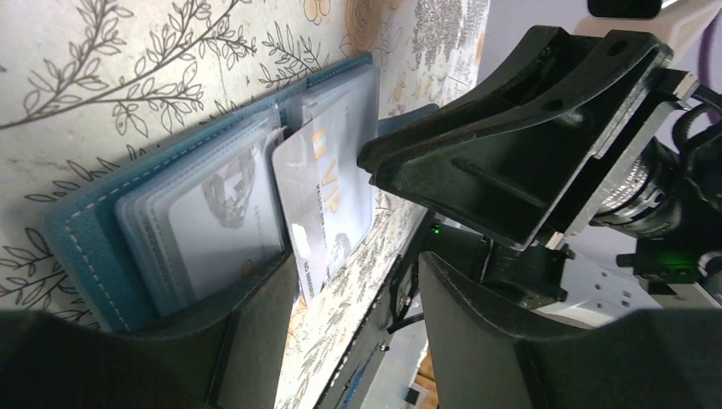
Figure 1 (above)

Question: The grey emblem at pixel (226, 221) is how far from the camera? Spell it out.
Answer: Four inches

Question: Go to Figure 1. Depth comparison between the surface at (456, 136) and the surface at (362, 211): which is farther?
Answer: The surface at (362, 211)

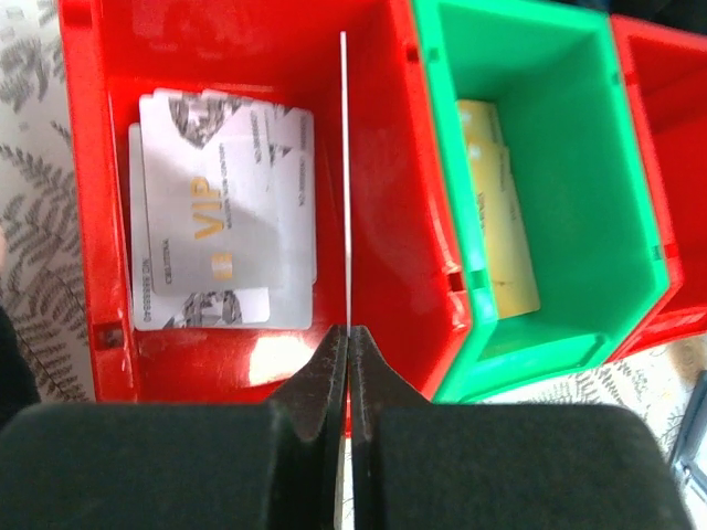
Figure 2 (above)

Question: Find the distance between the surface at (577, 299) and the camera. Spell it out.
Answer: Ten inches

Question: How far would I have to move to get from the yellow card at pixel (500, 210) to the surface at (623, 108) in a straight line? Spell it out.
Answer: Three inches

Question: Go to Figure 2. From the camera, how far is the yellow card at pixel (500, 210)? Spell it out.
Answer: Eleven inches

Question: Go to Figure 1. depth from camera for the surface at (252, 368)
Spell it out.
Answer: Four inches

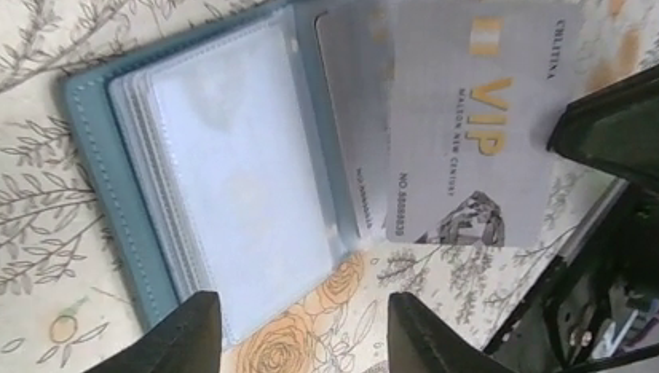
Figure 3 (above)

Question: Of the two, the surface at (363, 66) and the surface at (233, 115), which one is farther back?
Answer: The surface at (363, 66)

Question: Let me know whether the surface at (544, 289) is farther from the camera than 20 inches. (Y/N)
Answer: N

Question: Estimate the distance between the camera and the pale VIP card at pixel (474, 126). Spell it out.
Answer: Nine inches

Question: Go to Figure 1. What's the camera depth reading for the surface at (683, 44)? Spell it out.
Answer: Six inches

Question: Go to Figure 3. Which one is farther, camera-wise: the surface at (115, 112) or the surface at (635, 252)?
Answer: The surface at (635, 252)

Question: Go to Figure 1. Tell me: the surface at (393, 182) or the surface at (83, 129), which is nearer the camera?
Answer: The surface at (83, 129)

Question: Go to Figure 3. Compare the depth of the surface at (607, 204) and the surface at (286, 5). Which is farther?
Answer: The surface at (607, 204)

